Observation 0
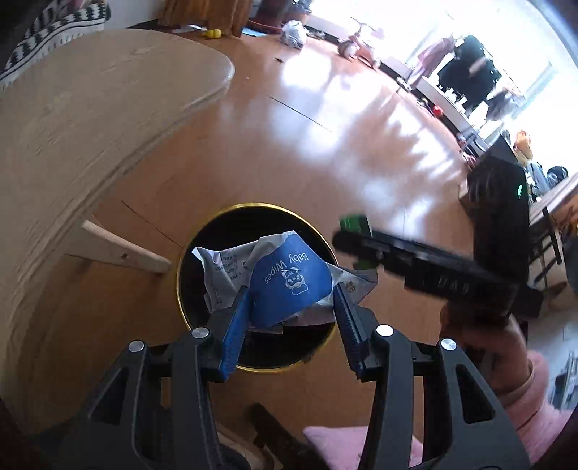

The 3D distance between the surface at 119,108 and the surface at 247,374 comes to 570 mm.
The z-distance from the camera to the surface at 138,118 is 115 mm.
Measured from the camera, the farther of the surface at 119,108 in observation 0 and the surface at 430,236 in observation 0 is the surface at 430,236 in observation 0.
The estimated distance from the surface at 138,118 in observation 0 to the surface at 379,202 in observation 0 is 933 mm.
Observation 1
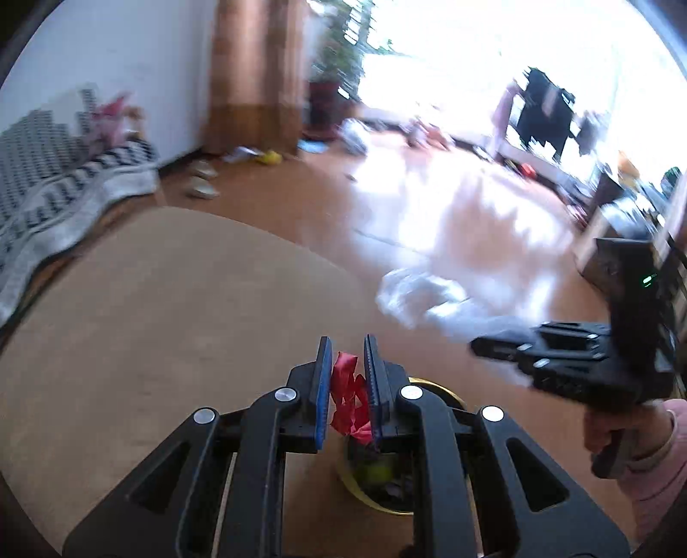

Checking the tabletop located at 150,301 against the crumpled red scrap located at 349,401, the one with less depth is the crumpled red scrap.
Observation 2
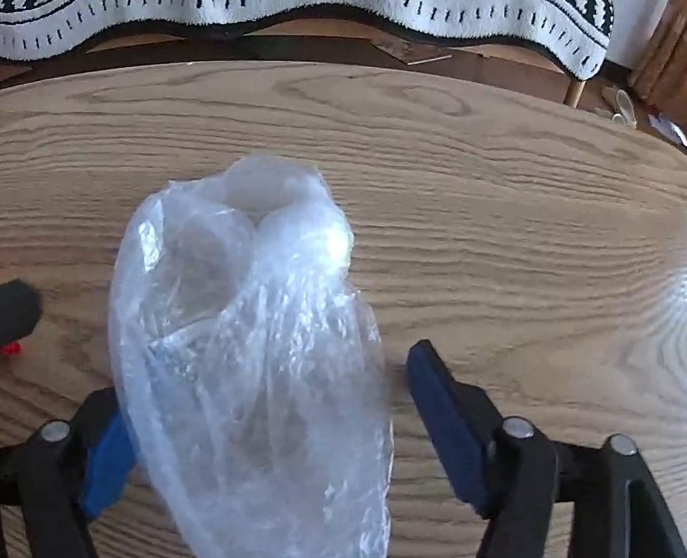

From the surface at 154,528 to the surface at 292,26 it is 767 mm.
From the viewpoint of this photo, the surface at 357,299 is 133 mm away.
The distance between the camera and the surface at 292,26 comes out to 627 mm.
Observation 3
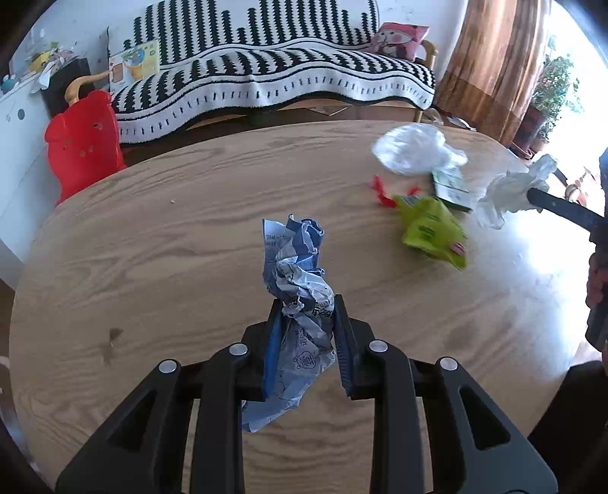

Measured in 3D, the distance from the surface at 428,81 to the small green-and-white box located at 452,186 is 981 mm.
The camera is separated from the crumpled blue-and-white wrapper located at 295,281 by 107 mm.
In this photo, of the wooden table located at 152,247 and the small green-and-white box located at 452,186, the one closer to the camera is the wooden table.
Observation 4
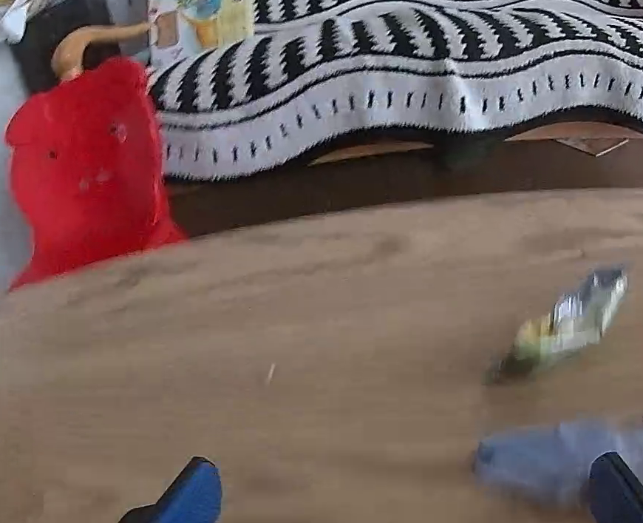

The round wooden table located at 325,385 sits 195 mm from the camera.
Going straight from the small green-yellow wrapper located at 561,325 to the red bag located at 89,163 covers 773 mm.
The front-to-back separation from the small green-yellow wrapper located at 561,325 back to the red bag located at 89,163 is 539 mm.
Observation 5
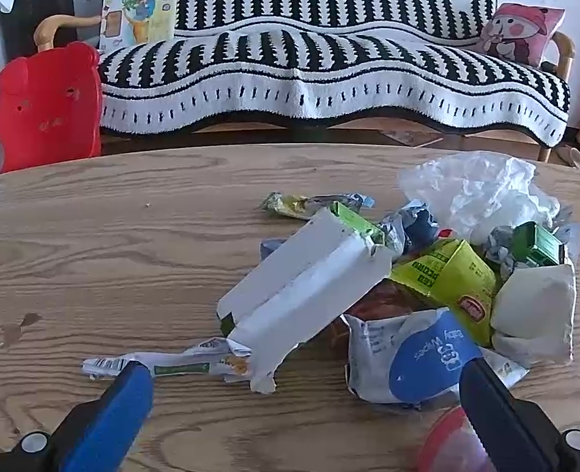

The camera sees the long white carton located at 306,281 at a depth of 207 mm.
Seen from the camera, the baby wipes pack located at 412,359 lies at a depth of 180 mm.
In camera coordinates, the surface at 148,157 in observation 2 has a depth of 171 mm.
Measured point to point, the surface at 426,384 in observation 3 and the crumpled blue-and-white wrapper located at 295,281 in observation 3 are 72 mm apart.
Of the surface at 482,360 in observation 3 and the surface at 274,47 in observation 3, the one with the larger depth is the surface at 274,47 in observation 3.
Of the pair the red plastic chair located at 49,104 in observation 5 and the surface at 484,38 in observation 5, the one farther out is the surface at 484,38 in observation 5.
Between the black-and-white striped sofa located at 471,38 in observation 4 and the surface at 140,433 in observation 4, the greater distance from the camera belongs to the black-and-white striped sofa located at 471,38 in observation 4.
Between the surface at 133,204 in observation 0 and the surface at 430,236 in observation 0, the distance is 1242 mm.
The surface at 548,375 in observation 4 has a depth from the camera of 171 mm.
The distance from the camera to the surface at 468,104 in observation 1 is 2132 mm.
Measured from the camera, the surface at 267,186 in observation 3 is 258 mm away.
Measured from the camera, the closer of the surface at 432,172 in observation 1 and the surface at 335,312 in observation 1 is the surface at 335,312 in observation 1.
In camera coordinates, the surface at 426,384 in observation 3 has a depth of 61 mm.
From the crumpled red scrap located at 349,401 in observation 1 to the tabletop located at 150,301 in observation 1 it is 295 mm.
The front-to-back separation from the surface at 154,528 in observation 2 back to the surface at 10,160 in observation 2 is 75 mm.
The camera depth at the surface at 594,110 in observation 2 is 1169 mm.
